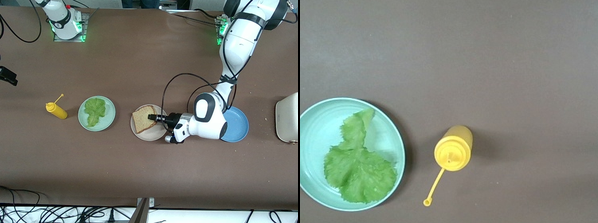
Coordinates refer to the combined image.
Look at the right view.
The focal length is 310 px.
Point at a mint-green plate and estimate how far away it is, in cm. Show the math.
Pixel: (309, 133)
Endpoints: (346, 97), (346, 211)
Size in the image = 211 − 97 = 114 px
Physical size ≈ 19.9 cm
Distance from the camera = focal length × physical size / size in the image = 310 × 19.9 / 114 = 54.1 cm
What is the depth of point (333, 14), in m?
0.509
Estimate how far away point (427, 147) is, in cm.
54.8
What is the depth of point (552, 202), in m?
0.568
